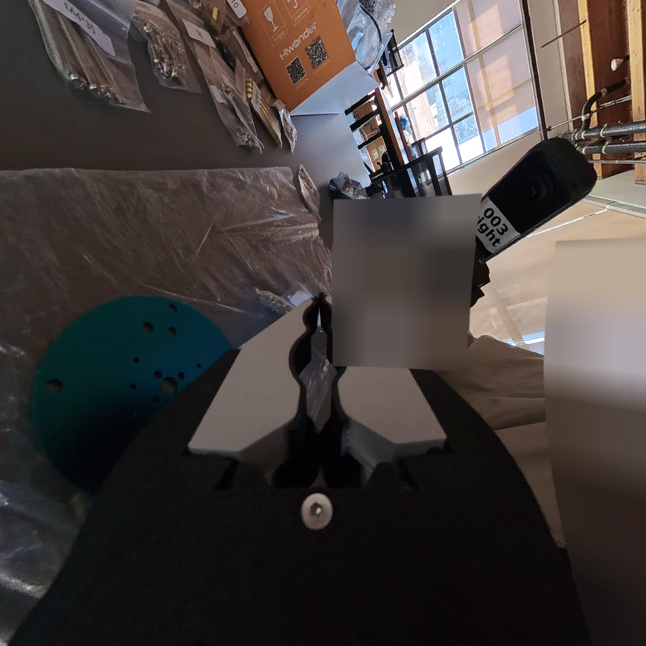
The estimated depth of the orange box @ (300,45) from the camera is 26cm.
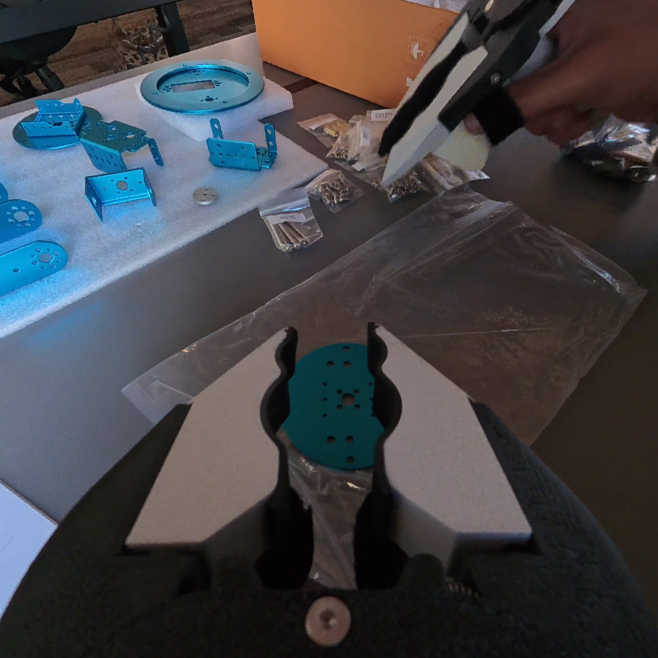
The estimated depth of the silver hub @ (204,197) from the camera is 32cm.
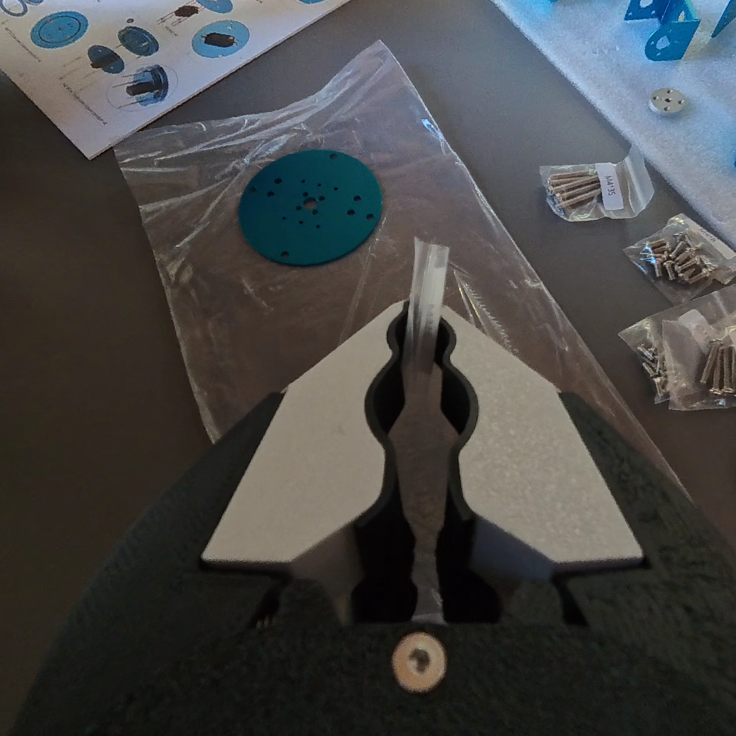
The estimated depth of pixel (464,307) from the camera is 22cm.
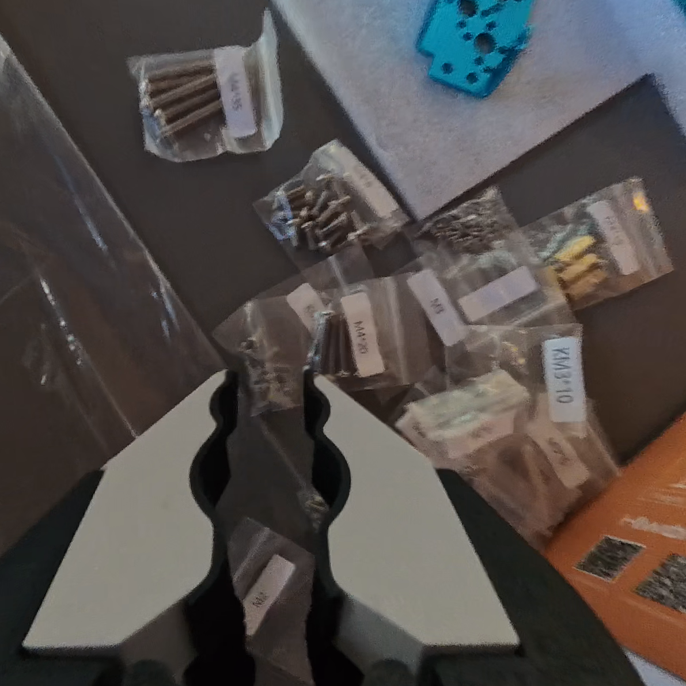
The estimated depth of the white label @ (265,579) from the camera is 16cm.
